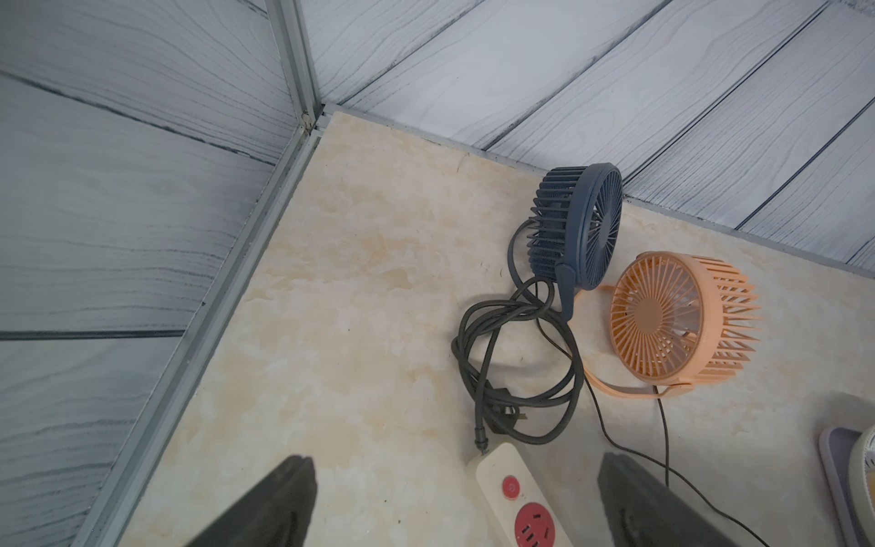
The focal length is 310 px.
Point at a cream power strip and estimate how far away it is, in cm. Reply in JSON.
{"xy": [508, 496], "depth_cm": 27.8}
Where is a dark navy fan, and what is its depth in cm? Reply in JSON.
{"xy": [579, 202], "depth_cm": 29.4}
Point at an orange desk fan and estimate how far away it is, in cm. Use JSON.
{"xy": [681, 304], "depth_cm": 28.2}
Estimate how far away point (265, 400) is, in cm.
29.2
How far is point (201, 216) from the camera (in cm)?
32.3
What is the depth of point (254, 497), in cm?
7.4
